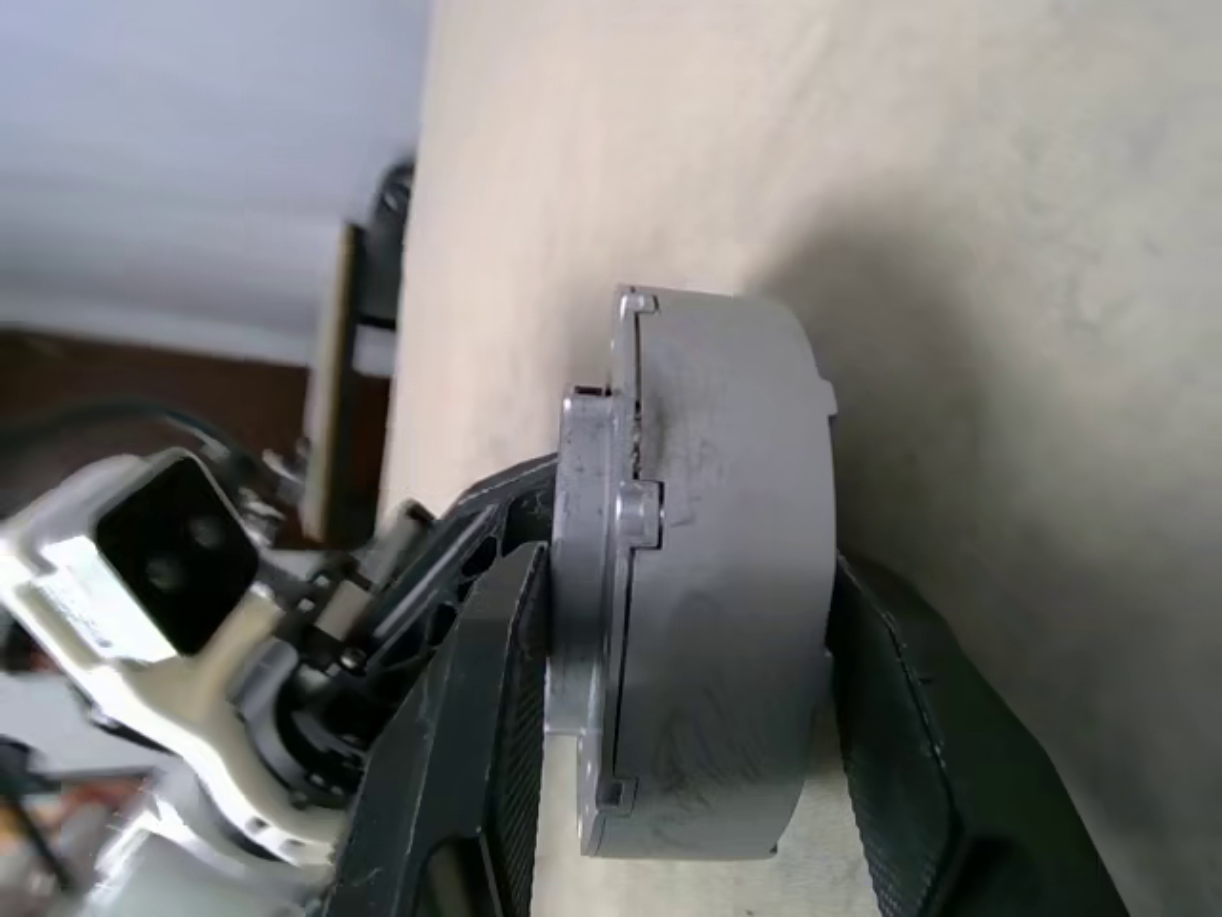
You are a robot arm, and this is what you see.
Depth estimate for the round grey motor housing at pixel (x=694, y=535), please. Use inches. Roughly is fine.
About 3 inches
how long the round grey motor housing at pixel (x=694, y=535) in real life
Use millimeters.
About 71 millimeters
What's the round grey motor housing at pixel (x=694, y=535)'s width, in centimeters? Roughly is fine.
About 3 centimeters
